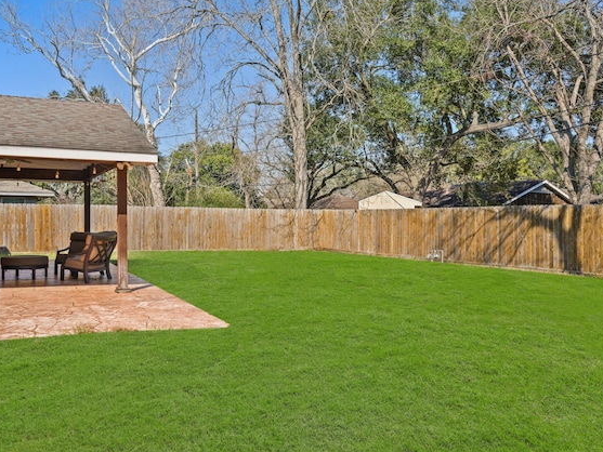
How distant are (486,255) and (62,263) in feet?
34.9

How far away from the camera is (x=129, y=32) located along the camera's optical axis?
78.9 ft

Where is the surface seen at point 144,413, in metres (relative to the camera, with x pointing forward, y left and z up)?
(3.34, 1.05, -1.25)

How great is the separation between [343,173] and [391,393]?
75.6 feet

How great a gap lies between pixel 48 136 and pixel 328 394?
5.85 metres

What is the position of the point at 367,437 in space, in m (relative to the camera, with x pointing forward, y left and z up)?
(3.09, -0.40, -1.29)

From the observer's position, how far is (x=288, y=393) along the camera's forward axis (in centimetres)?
376

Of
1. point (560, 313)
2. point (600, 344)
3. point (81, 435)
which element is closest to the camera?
point (81, 435)

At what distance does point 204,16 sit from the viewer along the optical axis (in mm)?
20632

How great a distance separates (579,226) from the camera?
1183 cm

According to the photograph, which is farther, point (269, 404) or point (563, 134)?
point (563, 134)

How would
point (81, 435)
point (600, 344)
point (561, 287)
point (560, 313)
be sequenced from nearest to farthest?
point (81, 435) → point (600, 344) → point (560, 313) → point (561, 287)

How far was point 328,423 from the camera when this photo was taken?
3274 mm

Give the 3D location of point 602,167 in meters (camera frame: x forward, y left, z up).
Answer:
(30.31, -17.79, 3.49)

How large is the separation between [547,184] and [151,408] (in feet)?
78.9

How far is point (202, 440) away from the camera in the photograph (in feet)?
9.80

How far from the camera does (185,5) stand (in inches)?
795

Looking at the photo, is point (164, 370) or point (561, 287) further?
point (561, 287)

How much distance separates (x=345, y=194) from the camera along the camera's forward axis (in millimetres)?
44827

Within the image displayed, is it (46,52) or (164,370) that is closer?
(164,370)

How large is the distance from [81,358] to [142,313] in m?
2.02

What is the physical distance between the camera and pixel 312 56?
20.8m

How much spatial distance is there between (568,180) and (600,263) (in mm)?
7891
